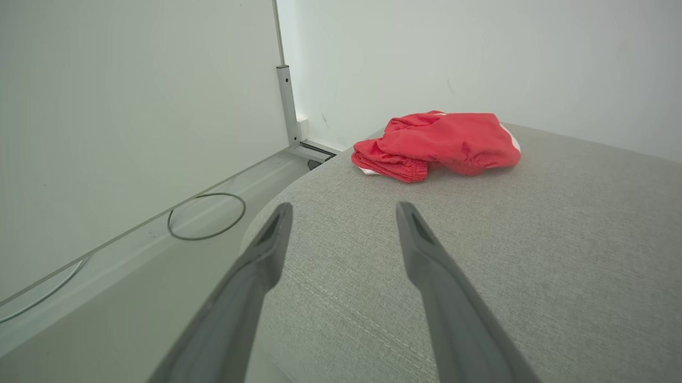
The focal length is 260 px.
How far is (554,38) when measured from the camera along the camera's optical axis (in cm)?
50.5

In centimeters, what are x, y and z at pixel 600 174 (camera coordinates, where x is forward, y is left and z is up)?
(30.4, -32.1, 3.3)

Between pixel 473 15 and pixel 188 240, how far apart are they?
0.968 meters

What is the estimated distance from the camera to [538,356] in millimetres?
170

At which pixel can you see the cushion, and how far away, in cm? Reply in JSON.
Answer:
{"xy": [532, 240], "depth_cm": 23.5}

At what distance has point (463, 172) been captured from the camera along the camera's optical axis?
11.89 inches

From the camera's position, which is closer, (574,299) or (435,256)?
(435,256)

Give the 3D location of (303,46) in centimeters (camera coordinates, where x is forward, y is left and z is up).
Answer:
(88.2, 13.4, 54.4)

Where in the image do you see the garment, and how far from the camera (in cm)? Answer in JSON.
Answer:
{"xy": [443, 141], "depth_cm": 28.8}

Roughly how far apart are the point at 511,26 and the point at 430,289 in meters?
0.706

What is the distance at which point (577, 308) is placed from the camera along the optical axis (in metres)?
0.187

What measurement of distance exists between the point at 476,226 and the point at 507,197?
0.210 ft

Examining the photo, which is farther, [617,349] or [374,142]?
[374,142]

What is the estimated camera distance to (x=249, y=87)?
2.642ft

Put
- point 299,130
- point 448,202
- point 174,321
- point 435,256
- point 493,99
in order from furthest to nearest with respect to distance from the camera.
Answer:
point 299,130, point 493,99, point 174,321, point 448,202, point 435,256

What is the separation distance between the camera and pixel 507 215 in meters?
0.261

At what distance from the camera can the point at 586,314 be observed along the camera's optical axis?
0.183 meters

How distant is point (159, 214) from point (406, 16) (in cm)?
86.9

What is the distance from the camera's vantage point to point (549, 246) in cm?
22.9
